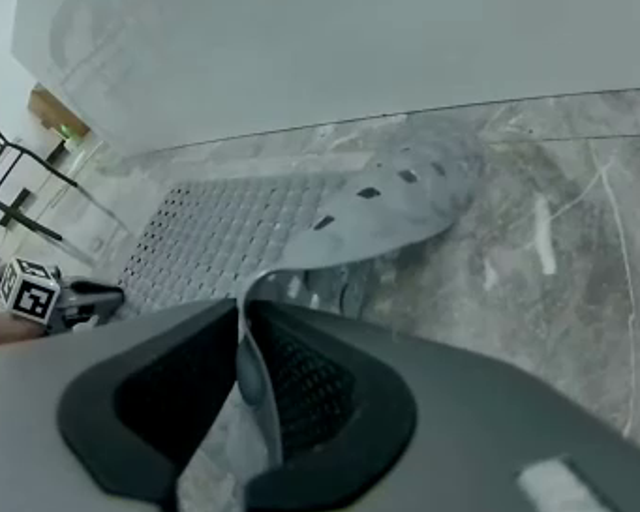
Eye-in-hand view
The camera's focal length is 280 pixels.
> How far does the mat at (243,227) lie from the point of view of this shot (mm)?
413 millimeters
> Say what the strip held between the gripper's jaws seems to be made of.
Flexible plastic or rubber
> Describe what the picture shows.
A gripper's two dark-padded jaws pinch a bendy grey strip with diamond-shaped holes above a grey marbled surface, with a woven-looking grey mat behind it and another device bearing a black-and-white marker cube at the left.
